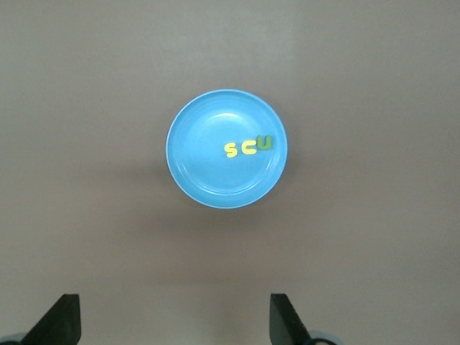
[request] What is the projected distance from the fingertips to the blue plate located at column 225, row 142 along the approach direction? A rough figure will do.
[reply] About 389 millimeters, forward only.
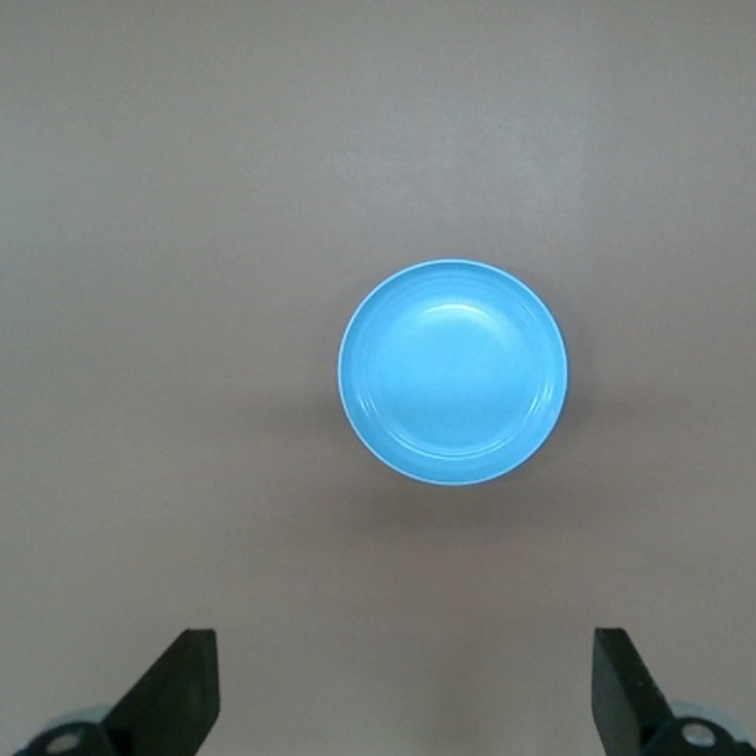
[request] What is the projected distance from the fingertips to the blue plate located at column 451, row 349 along the approach direction? A rough figure will do.
[reply] About 408 millimeters, forward only.
